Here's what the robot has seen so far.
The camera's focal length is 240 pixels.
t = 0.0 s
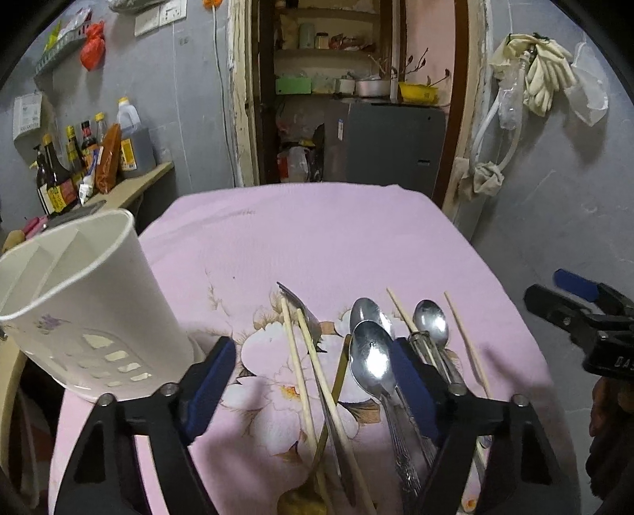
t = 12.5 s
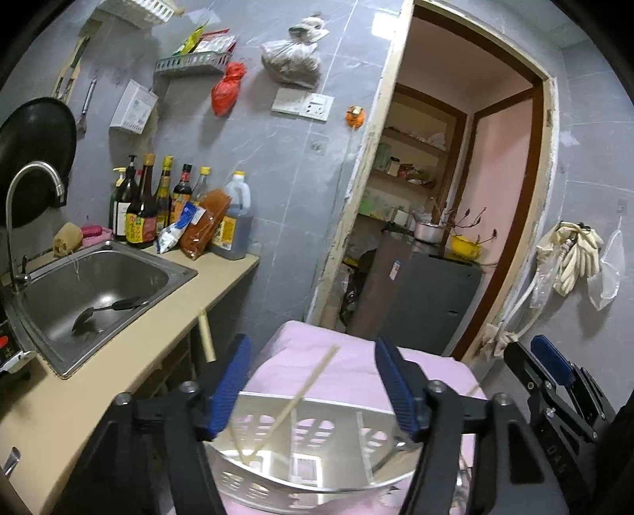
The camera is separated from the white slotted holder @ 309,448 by 21cm.
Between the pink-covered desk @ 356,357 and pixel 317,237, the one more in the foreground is the pink-covered desk @ 356,357.
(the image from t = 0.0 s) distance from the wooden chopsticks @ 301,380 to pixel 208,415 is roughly 9cm
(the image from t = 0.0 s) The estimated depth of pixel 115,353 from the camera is 9cm.
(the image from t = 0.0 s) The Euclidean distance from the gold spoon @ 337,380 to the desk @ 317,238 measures 17cm.
